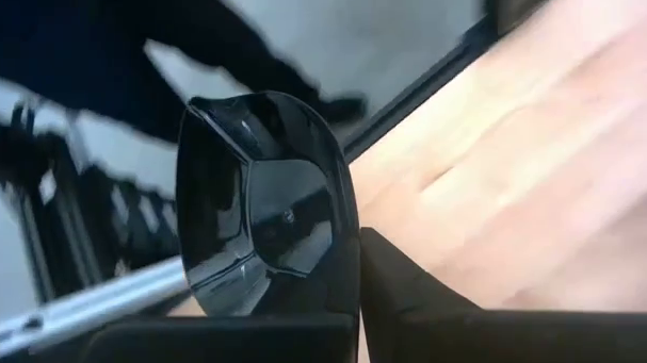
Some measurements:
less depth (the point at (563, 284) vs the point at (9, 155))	point at (563, 284)
